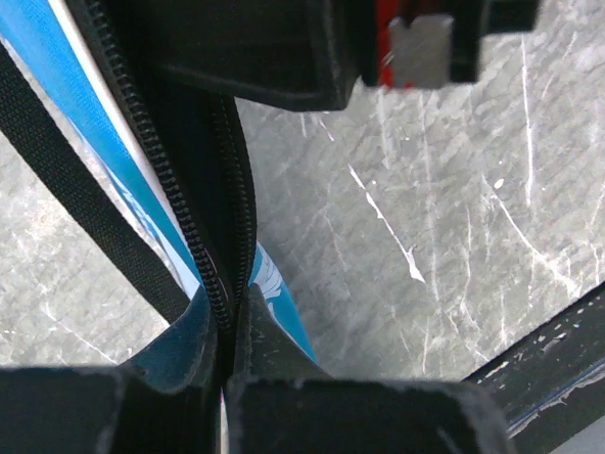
What's the distance to point 460,228 from the camera position (cm)? Answer: 34.2
Relative to the camera, is point 61,211 farther off than point 422,133? Answer: No
I want to know how far point 526,272 is from the camera. Give it in cm. Answer: 36.9
If I'm looking through this camera, how far away is point 371,317 (cm)? Answer: 34.6
Determine the distance from point 528,143 to point 371,317. Give it in cm. Answer: 17.0
How far off is point 445,146 from whoever took this picture (cm)? Answer: 32.1
What distance separates point 528,143 from the camera (cm)? Answer: 33.6
Q: distance between point 526,272 and point 422,133 (cm)? Answer: 14.9
